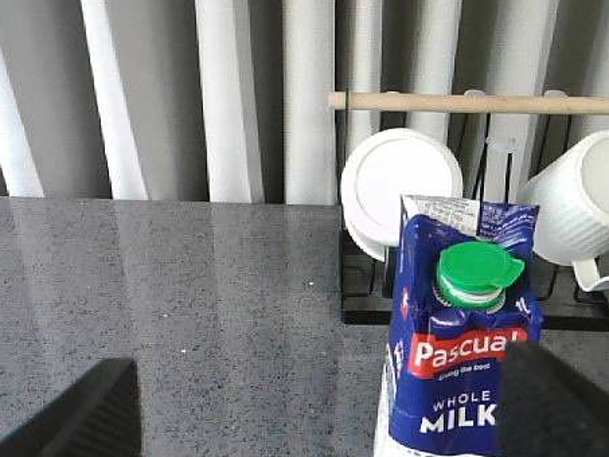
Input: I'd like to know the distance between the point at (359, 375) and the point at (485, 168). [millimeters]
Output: 182 mm
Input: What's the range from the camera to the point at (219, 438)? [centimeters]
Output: 44.5 cm
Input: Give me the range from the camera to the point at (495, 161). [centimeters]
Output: 48.0 cm
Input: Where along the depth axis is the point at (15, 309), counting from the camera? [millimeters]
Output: 567 mm
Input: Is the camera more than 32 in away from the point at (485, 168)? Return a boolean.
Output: false
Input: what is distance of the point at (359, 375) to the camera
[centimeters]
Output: 49.3 cm
